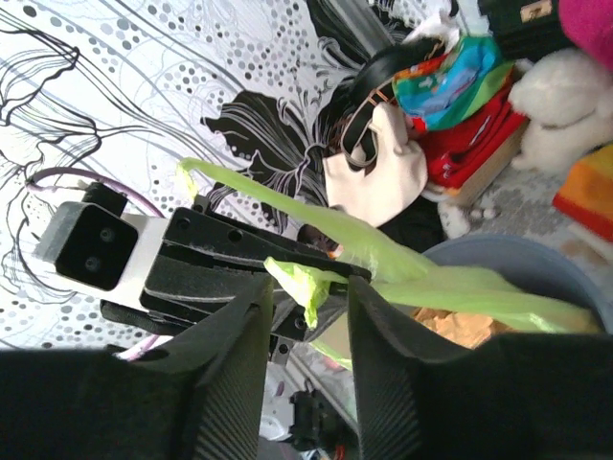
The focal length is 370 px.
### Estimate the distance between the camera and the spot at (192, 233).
about 18.6 cm

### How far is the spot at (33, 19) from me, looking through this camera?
about 58.1 cm

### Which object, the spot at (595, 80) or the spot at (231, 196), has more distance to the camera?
the spot at (231, 196)

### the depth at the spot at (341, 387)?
about 78.8 cm

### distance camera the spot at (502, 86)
about 68.6 cm

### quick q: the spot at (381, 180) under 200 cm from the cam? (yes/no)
yes

